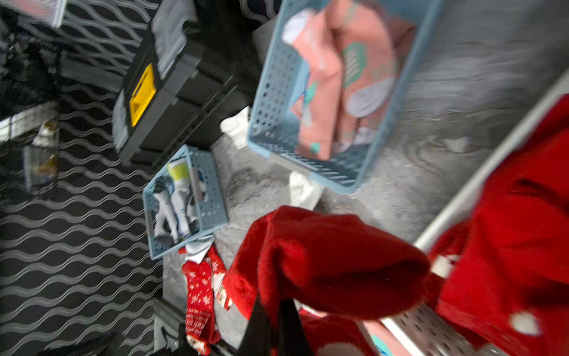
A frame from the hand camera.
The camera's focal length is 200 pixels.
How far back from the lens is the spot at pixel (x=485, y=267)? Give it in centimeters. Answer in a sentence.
From the look of it, the spot at pixel (x=485, y=267) is 17.9 cm from the camera.

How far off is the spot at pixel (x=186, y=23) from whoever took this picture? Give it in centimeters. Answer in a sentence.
From the lens, the spot at pixel (x=186, y=23) is about 31.0 cm away.

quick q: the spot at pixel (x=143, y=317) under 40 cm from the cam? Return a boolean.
false

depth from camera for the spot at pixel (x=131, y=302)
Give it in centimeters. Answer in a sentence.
The depth of the spot at pixel (x=131, y=302) is 69.9 cm.

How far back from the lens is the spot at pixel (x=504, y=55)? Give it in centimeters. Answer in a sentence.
From the viewpoint of this photo, the spot at pixel (x=504, y=55) is 22.3 cm away.

